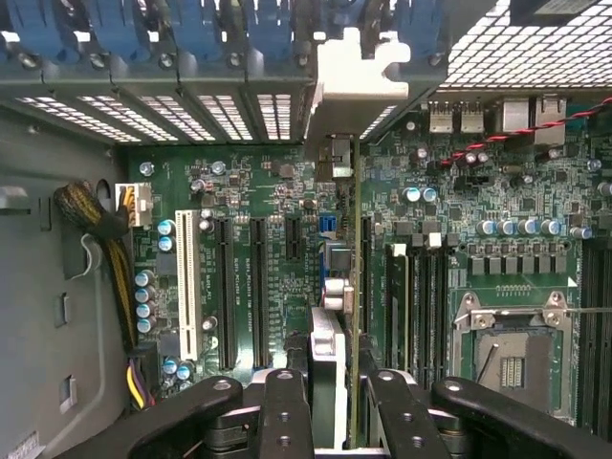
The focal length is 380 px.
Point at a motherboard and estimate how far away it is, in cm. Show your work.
Position in the image: (470, 241)
Edges: (133, 243), (582, 271)
Size in pixels = sqrt((582 - 133)**2 + (271 - 243)**2) = 450 px
Real size ~ 27.6 cm
Depth = focal length * real size / size in pixels = 380 * 27.6 / 450 = 23.3 cm
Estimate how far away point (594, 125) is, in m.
0.222
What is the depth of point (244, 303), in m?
0.225
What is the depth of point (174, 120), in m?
0.160
